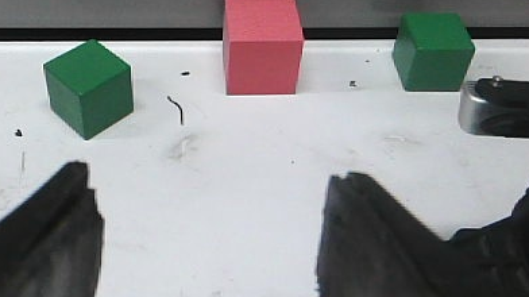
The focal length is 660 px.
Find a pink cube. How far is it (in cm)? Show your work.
Position in the image: (263, 34)
Edge pixels: (223, 45), (302, 45)
Size in the image = 302 - 223 = 79 px
Actual size ≈ 6.2 cm
Distance from the camera = focal length × actual size / size in the image = 660 × 6.2 / 79 = 51.8 cm
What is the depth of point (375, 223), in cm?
9.3
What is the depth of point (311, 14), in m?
0.593
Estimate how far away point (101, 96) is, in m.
0.492
